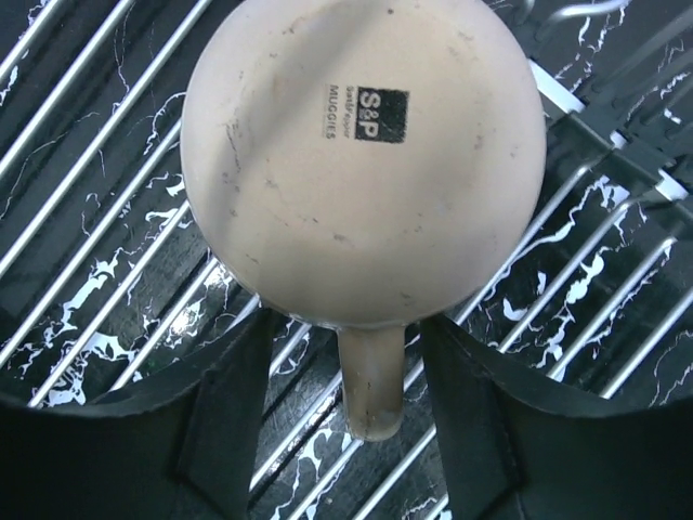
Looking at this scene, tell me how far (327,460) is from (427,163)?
189 millimetres

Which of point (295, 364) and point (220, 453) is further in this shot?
point (295, 364)

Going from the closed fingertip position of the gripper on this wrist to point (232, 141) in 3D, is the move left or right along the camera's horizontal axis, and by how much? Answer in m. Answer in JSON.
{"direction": "left", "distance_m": 0.024}

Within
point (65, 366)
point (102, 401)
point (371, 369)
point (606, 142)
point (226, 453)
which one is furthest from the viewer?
point (65, 366)

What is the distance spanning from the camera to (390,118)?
0.287 ft

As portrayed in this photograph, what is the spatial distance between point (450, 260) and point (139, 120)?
0.194 metres

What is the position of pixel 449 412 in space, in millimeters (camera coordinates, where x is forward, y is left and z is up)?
(109, -26, -38)

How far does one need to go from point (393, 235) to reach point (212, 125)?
0.152 feet

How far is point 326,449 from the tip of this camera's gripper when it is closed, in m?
0.111

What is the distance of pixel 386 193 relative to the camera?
0.294 ft

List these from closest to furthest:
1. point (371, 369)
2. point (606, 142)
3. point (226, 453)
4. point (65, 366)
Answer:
point (226, 453)
point (371, 369)
point (606, 142)
point (65, 366)

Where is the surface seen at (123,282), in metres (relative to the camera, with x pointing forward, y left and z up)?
(0.221, 0.119, -0.009)

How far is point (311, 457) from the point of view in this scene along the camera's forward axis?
226mm

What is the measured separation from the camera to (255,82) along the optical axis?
3.45 inches

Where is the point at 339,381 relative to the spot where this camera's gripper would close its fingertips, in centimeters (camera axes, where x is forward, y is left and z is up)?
(7.4, 0.4, -4.2)

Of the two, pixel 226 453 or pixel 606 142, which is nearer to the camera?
pixel 226 453

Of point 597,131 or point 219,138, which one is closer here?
point 219,138

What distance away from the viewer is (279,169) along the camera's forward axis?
9.0 cm

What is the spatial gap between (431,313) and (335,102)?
55 millimetres

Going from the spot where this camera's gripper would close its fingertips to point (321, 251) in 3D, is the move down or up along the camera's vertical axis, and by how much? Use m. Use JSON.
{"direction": "up", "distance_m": 0.022}

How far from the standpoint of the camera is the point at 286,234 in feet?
0.303

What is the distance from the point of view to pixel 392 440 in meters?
0.226

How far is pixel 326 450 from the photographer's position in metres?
0.226

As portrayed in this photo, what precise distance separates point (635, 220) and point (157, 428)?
0.241 metres

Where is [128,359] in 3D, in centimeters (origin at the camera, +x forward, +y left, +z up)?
(22.3, 11.8, -5.0)

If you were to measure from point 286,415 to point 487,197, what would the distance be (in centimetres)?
17.5

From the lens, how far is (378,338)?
0.384 ft
